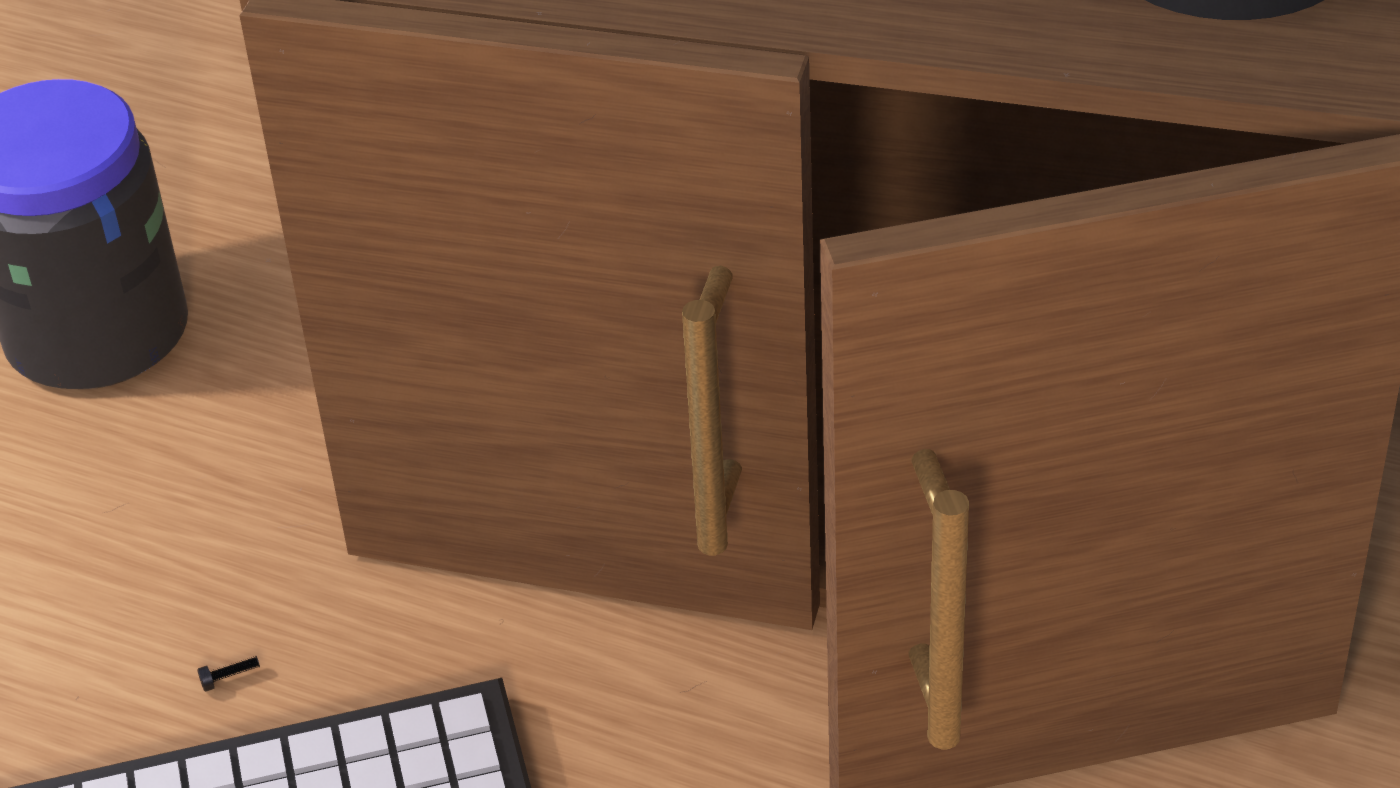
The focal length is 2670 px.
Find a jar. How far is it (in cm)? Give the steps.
Position in the image: (82, 240)
Endpoints: (93, 84), (93, 388)
Apparent size = 388 − 84 = 304 px
Actual size ≈ 13.0 cm
Depth = focal length × actual size / apparent size = 2670 × 13.0 / 304 = 114.2 cm
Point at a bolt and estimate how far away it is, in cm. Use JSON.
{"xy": [224, 672], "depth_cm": 102.5}
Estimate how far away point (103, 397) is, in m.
1.148
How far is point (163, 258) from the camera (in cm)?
113.4
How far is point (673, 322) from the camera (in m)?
0.935
